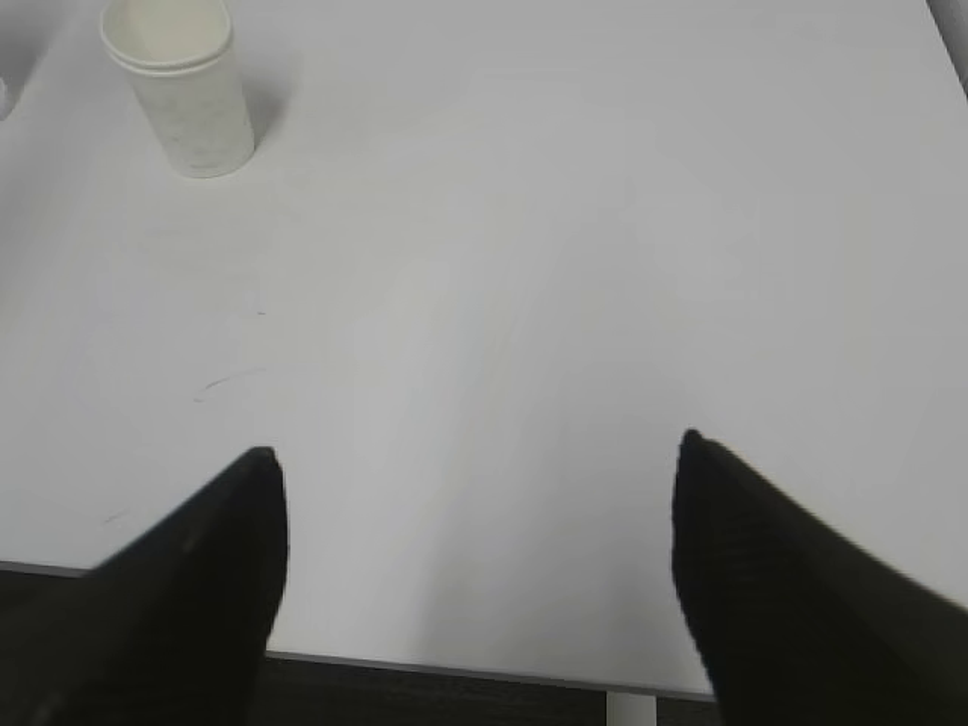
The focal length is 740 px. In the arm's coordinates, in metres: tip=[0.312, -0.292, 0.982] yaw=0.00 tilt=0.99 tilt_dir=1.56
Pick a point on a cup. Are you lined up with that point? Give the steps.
Cup: at (182, 83)
Going straight down, the gripper lands at: (464, 680)
Error right in the image: about -0.146 m
Error up in the image: about 0.273 m
Image right, in the arm's axes = (cos(yaw), sin(yaw)) = (cos(0.00), sin(0.00)) = (1.000, 0.000)
Image up, in the arm's axes = (-sin(yaw), cos(yaw)) = (0.000, 1.000)
Move = error right * image right + error up * image up = -0.146 * (1.000, 0.000) + 0.273 * (0.000, 1.000) = (-0.146, 0.273) m
Goal = tip + move = (0.312, -0.292) + (-0.146, 0.273) = (0.166, -0.019) m
Distance to move = sqrt((-0.146)^2 + 0.273^2) = 0.310 m
Lined up (within 0.02 m)? 0.310 >= 0.02, so no
